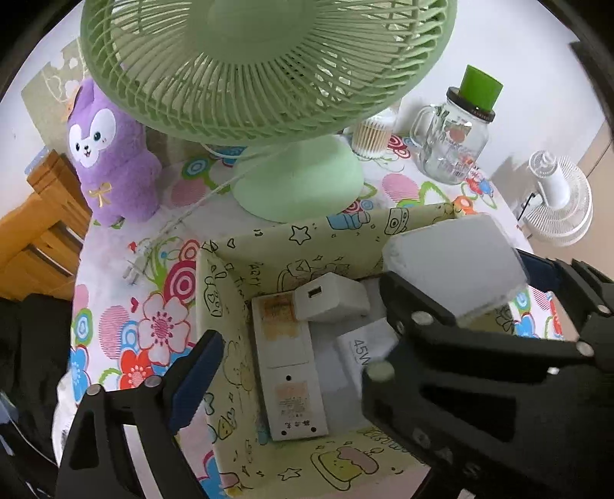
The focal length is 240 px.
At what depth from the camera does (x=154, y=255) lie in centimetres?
23.9

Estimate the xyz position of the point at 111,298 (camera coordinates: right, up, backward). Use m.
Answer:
(-0.242, -0.037, -0.212)

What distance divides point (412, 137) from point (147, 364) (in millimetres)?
443

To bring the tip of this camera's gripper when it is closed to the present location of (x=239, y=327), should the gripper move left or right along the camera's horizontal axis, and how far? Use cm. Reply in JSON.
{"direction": "left", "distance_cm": 4.9}

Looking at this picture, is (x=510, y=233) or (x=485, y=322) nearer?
(x=485, y=322)

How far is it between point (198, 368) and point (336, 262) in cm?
12.1

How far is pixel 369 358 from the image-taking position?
168 mm

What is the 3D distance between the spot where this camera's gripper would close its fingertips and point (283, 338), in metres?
0.06

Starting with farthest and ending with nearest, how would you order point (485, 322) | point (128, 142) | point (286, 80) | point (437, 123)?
1. point (437, 123)
2. point (128, 142)
3. point (485, 322)
4. point (286, 80)

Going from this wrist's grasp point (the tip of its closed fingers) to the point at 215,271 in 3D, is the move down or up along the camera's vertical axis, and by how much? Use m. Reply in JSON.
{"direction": "up", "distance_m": 0.032}

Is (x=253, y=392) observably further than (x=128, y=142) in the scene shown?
No

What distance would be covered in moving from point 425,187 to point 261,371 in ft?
1.02

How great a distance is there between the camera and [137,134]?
18.9cm

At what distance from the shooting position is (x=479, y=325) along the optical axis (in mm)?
140

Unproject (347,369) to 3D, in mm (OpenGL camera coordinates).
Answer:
(33, -87, -186)

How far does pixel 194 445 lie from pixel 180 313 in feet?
0.44

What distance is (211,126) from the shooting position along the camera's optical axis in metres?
0.12

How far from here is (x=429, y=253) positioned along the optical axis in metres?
0.11

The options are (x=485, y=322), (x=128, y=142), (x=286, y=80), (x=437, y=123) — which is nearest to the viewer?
(x=286, y=80)

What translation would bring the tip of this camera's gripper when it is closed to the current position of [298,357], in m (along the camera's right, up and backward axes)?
(-0.008, -0.034, -0.041)

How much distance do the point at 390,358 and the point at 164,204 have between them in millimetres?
327

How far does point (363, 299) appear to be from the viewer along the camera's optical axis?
0.18 meters

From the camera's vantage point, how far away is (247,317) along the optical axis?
0.18 metres

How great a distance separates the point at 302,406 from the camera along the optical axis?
155mm

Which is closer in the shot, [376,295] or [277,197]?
[376,295]

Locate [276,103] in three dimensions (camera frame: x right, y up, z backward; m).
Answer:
(-0.018, 0.090, -0.105)

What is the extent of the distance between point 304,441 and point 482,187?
0.44 metres
